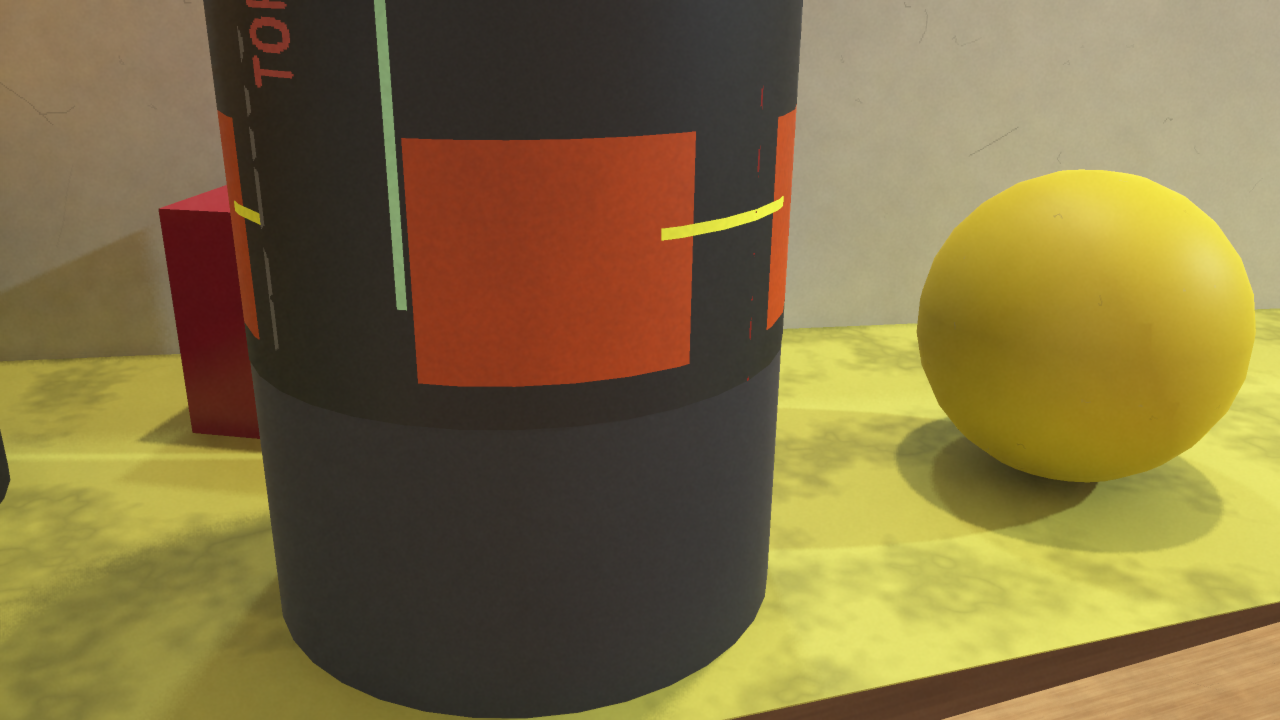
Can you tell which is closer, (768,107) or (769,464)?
(768,107)

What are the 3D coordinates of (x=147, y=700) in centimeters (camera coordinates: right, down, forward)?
(-6.4, 4.4, 13.5)

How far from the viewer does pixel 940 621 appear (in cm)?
15.3

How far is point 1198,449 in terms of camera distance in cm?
21.0

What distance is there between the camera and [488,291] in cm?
11.3

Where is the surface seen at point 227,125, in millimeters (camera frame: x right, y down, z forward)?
(-48, -28, 123)

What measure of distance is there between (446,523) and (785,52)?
0.069m

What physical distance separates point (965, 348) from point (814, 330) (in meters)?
0.099

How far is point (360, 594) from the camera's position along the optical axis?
5.16 inches

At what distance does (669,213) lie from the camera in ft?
0.380

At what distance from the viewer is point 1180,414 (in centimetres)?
16.9

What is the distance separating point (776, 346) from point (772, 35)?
42 mm

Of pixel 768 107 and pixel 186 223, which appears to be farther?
pixel 186 223

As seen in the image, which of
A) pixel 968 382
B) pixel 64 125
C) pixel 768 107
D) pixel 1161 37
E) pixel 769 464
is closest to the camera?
pixel 768 107

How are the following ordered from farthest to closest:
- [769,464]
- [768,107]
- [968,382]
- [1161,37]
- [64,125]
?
[1161,37] > [64,125] > [968,382] > [769,464] > [768,107]

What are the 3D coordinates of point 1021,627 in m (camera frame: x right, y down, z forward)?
(0.055, 0.039, 0.152)

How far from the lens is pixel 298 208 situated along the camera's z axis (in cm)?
11.6

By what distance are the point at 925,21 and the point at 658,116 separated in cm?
16.9

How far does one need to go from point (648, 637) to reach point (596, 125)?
0.215 ft

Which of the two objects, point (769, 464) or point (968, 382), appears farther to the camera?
point (968, 382)

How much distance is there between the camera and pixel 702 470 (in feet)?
0.430

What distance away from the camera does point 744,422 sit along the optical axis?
136 millimetres

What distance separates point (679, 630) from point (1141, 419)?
8.6 centimetres
